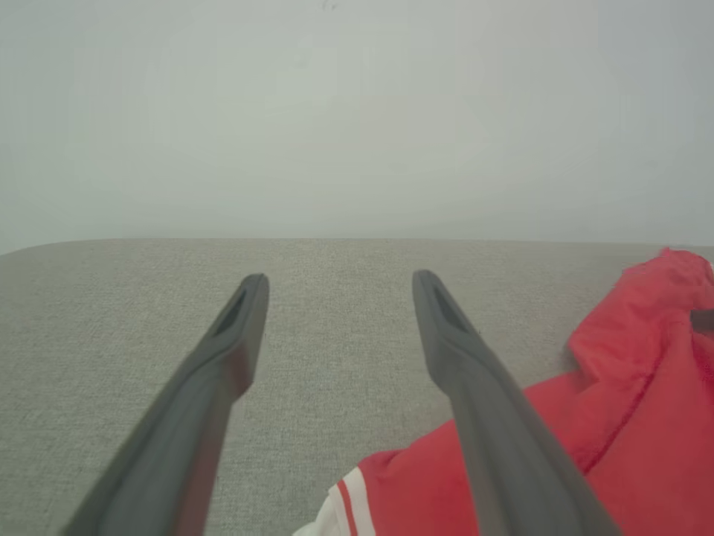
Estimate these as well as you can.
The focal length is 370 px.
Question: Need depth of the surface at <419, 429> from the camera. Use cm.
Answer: 22.0

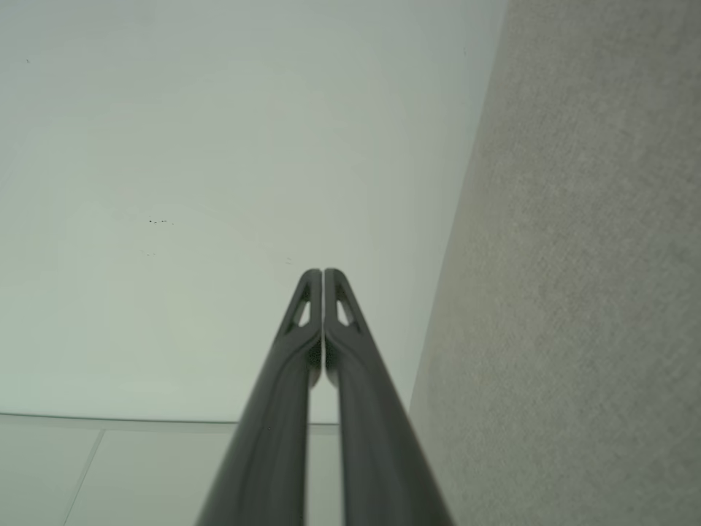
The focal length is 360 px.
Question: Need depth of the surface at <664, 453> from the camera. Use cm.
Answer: 15.5

